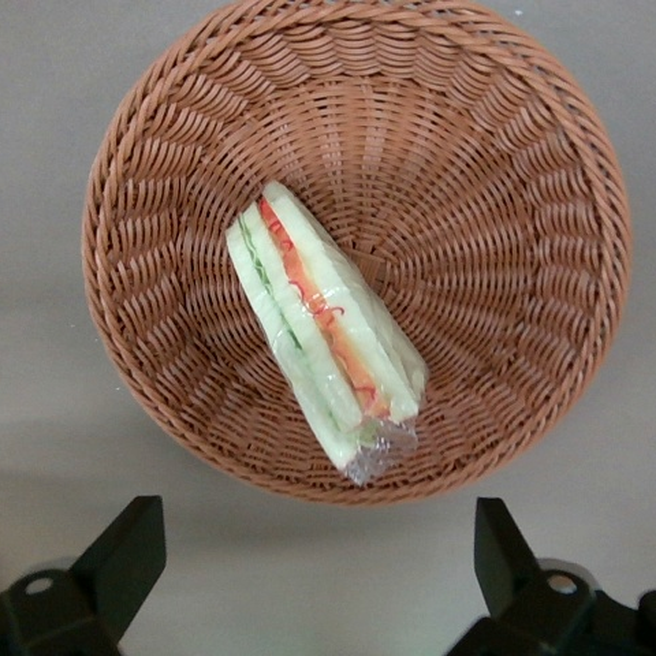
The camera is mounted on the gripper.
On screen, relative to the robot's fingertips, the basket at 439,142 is higher.
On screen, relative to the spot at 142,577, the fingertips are higher.
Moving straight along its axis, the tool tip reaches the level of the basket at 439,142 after 15.4 centimetres.
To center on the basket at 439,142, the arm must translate right.
